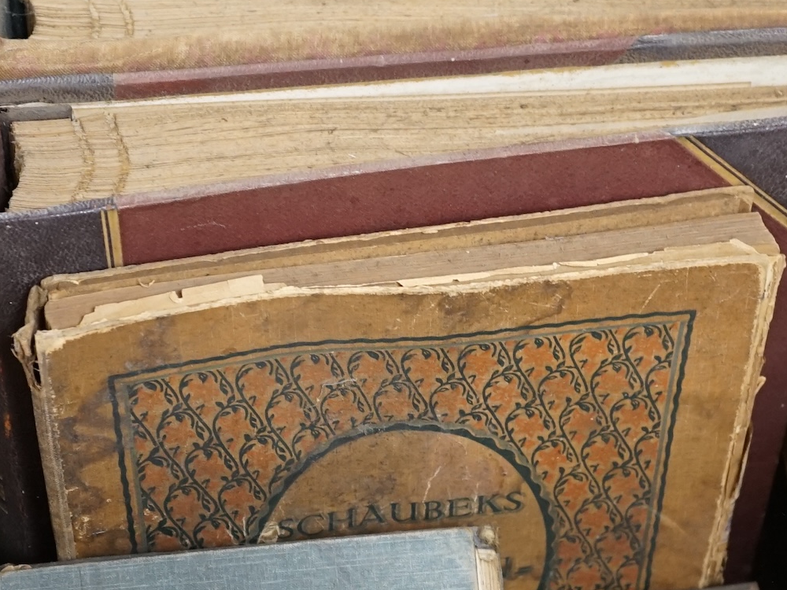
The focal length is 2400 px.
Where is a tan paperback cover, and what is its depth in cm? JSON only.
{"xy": [430, 419], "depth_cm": 86.7}
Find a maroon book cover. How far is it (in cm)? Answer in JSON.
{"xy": [353, 208], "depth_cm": 83.1}
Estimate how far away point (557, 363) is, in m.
0.861
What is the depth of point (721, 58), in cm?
86.0
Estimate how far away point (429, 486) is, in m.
0.891
